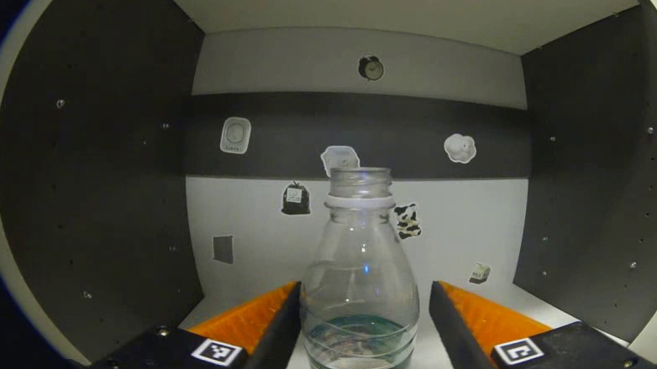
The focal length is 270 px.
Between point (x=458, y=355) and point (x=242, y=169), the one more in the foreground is point (x=458, y=355).
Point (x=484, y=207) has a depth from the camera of 33 cm.
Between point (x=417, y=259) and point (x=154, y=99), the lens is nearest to point (x=154, y=99).
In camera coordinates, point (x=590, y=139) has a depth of 20 cm.
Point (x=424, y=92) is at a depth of 31 cm.
